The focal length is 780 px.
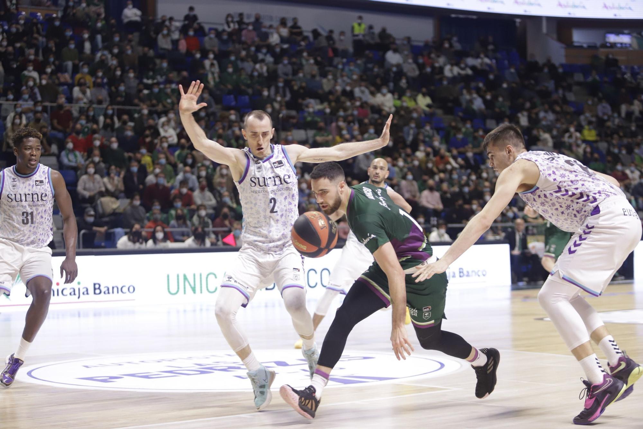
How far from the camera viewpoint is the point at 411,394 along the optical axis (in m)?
5.78

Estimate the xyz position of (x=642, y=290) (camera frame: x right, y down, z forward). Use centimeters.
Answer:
(679, 161, 1642)

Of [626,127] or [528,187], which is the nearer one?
[528,187]

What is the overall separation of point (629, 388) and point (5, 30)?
17904 mm

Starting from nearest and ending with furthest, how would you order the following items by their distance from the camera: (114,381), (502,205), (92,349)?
(502,205)
(114,381)
(92,349)

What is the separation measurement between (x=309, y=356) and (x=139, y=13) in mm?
18758

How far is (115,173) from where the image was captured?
1702 centimetres

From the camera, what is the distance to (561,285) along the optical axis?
4.92 meters

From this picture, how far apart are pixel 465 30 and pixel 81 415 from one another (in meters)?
28.7

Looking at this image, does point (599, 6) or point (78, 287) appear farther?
point (599, 6)

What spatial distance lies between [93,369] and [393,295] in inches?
149

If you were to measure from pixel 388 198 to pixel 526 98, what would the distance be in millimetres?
23615

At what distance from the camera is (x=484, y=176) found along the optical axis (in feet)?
73.8

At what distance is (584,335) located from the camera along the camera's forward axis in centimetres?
482

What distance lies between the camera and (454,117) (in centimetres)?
2589

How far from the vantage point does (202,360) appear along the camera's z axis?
774 cm

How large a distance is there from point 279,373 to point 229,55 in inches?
672

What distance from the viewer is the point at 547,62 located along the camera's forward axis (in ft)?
96.8

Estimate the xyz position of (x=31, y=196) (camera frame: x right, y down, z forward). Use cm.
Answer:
(-253, -16, 675)

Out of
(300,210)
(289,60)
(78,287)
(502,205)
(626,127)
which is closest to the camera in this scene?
(502,205)

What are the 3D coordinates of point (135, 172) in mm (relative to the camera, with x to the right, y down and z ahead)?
(-4165, -930, 17406)

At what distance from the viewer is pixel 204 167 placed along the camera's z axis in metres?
18.2
